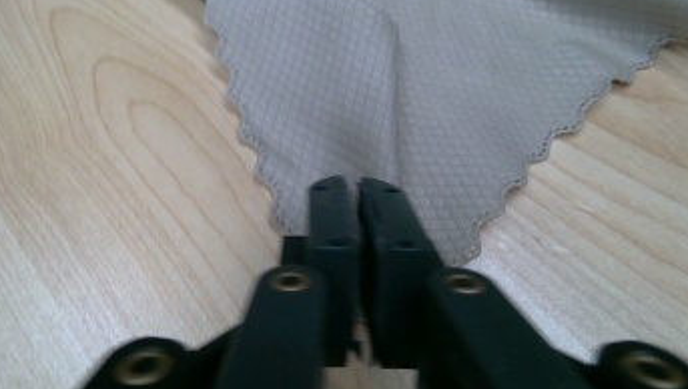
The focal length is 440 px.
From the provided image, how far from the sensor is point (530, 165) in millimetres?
127

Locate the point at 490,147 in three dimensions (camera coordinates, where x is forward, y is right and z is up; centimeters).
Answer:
(12.8, 4.2, 1.4)

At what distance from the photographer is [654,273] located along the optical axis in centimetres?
11.6

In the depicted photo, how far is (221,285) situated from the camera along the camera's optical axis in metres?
0.107

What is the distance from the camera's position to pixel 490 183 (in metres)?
0.123

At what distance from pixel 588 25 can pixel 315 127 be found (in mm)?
105

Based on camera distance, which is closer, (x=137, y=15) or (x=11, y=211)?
(x=11, y=211)

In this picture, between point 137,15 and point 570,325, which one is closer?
point 570,325

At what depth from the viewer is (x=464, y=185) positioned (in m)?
0.109

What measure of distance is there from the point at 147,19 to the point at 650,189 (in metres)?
0.163

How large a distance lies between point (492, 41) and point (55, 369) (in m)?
0.156

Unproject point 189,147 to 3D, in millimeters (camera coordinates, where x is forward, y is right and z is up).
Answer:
(123, -45, 14)

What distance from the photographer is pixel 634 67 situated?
14.5 cm

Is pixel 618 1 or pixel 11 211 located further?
pixel 618 1

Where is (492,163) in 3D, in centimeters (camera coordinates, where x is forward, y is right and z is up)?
(12.6, 4.2, 0.9)

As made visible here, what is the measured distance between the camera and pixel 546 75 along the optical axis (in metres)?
0.142

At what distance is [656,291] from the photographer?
0.374ft

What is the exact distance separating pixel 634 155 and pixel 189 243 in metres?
0.128

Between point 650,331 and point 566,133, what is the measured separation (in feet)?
0.187

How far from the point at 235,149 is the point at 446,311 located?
80 mm

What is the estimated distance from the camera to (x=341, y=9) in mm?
120
